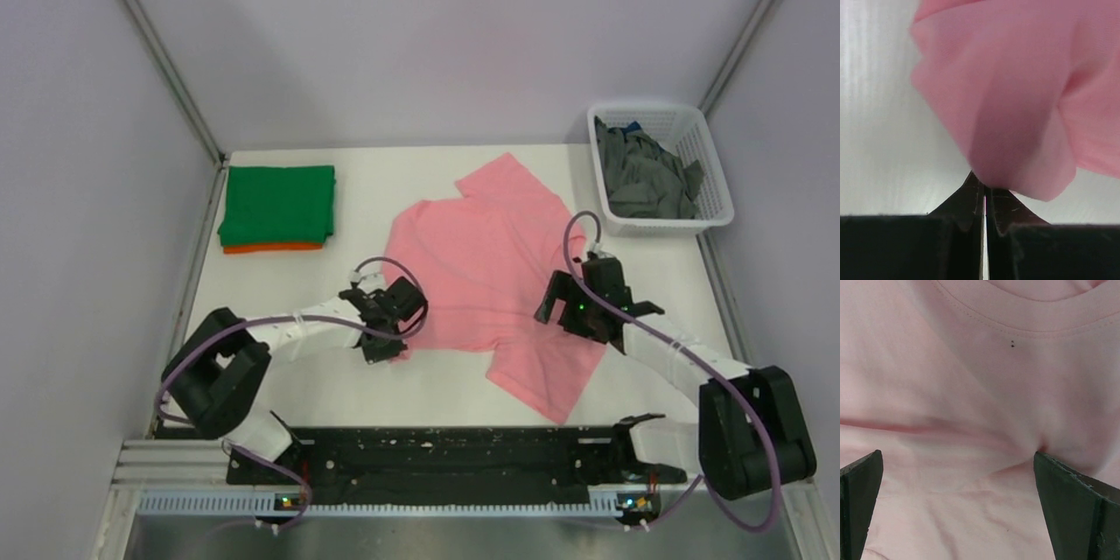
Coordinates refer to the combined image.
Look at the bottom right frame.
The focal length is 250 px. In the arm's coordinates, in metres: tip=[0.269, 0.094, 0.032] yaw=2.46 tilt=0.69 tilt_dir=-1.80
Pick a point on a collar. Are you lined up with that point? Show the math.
Collar: pixel (1043, 321)
Going straight down, the gripper lands at: (968, 444)
Error right in the picture ≈ 0.041 m
Error up in the picture ≈ 0.076 m
Picture right, in the arm's axes = (cos(yaw), sin(yaw)) = (cos(2.46), sin(2.46)) = (-0.777, 0.630)
Picture up, in the arm's axes = (-sin(yaw), cos(yaw)) = (-0.630, -0.777)
Move = error right * picture right + error up * picture up = 0.041 * (-0.777, 0.630) + 0.076 * (-0.630, -0.777) = (-0.080, -0.033) m
Goal = tip + move = (0.269, 0.094) + (-0.080, -0.033) = (0.189, 0.061) m
Length of the move = sqrt((-0.080)^2 + (-0.033)^2) = 0.087 m
Lined up (within 0.02 m)? 0.087 >= 0.02, so no
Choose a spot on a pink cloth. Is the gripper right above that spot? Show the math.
Pink cloth: pixel (950, 397)
Going straight down, the gripper lands at: (968, 444)
Error right in the picture ≈ -0.012 m
Error up in the picture ≈ 0.031 m
Picture right, in the arm's axes = (cos(yaw), sin(yaw)) = (cos(2.46), sin(2.46)) = (-0.777, 0.630)
Picture up, in the arm's axes = (-sin(yaw), cos(yaw)) = (-0.630, -0.777)
Move = error right * picture right + error up * picture up = -0.012 * (-0.777, 0.630) + 0.031 * (-0.630, -0.777) = (-0.010, -0.032) m
Goal = tip + move = (0.269, 0.094) + (-0.010, -0.032) = (0.259, 0.062) m
Length of the move = sqrt((-0.010)^2 + (-0.032)^2) = 0.034 m
Lined up (within 0.02 m)? 0.034 >= 0.02, so no
